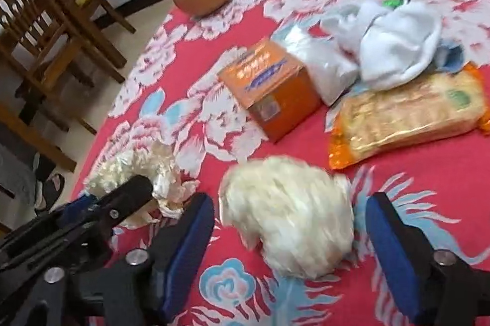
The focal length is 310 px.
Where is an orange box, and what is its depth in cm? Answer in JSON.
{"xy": [268, 81], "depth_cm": 18.1}
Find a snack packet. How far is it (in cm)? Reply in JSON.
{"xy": [437, 105], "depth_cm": 15.7}
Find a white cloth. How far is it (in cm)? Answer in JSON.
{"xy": [392, 44], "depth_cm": 15.9}
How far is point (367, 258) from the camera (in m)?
0.144
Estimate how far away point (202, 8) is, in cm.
34.8
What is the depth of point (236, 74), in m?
0.197
